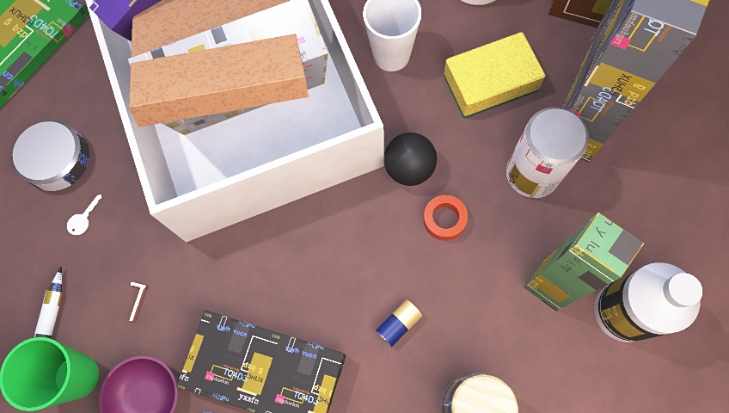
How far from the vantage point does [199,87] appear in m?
0.606

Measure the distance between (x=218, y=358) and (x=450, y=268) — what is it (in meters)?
0.282

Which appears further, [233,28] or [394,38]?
[394,38]

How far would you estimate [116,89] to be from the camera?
0.693 metres

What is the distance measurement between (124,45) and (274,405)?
1.620 ft

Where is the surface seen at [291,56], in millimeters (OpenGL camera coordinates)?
(-73, 150, -626)

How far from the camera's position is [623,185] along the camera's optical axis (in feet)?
2.512

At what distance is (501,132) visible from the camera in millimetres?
792

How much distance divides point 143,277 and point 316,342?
22.3 cm

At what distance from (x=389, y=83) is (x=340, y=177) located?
0.149m

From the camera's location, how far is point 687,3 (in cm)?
51.2

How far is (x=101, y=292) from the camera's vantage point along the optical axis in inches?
29.49

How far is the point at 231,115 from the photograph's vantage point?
31.16 inches

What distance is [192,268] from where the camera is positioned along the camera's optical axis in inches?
29.67

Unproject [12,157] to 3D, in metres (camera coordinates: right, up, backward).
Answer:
(-0.431, 0.060, -0.767)

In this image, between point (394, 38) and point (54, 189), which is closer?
point (394, 38)

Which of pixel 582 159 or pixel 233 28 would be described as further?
pixel 582 159
